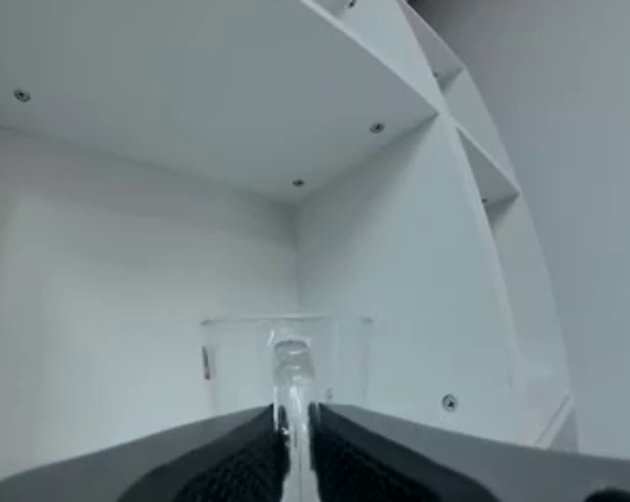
The distance from the camera to the white shelf @ (117,94) is 23 centimetres.
Between the spot at (109,306) and the white shelf @ (117,94), the distance is 19 centimetres.
Looking through the camera, the spot at (98,255) is about 27 centimetres away.
Between the spot at (208,77) and the spot at (480,90), the distance is 99 centimetres.
